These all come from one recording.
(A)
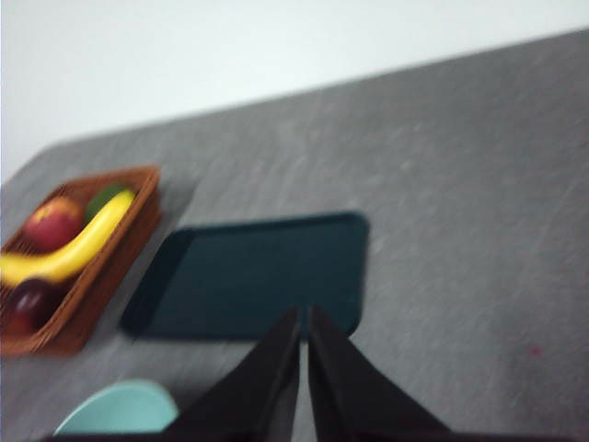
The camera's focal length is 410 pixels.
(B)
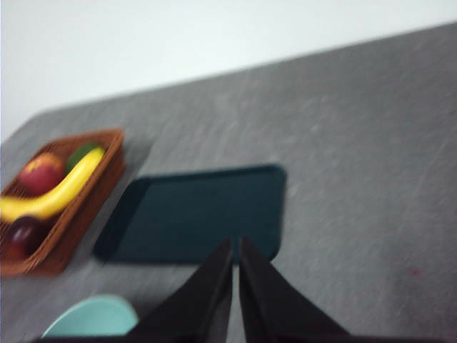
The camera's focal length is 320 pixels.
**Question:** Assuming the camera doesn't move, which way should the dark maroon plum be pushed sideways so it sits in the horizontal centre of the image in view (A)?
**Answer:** Right

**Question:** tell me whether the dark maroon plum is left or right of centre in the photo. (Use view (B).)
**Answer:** Left

